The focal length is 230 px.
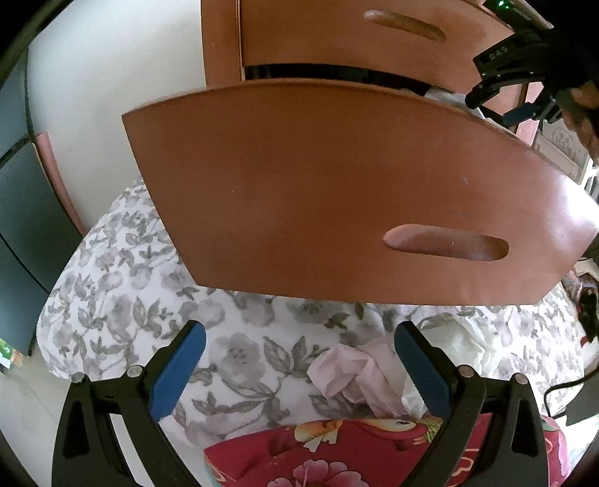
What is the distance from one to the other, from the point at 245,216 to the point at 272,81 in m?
0.065

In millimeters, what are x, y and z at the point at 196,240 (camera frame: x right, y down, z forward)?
(-60, -9, 126)

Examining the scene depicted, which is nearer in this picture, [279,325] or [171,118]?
[171,118]

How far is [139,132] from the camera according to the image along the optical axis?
74 millimetres

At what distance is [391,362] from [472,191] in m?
0.153

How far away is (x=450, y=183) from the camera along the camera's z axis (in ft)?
0.257

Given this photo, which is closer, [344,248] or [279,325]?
[344,248]

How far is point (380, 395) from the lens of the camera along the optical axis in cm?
16.5

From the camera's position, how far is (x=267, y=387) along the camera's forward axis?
215 millimetres

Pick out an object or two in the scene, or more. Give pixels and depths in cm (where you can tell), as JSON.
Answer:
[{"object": "pink garment", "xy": [352, 375], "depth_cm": 20.0}, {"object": "dark cabinet", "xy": [23, 225]}, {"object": "red flowered pillow", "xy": [337, 450], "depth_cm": 10.1}]

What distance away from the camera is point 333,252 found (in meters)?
0.123

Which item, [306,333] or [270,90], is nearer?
[270,90]

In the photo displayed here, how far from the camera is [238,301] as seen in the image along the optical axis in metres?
0.285

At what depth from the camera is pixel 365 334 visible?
0.255m

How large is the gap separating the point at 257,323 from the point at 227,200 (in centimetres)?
19.5

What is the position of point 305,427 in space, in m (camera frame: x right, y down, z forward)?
(0.005, 0.125, 0.134)

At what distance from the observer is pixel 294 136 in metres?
0.076

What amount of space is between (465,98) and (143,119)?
30.3 cm
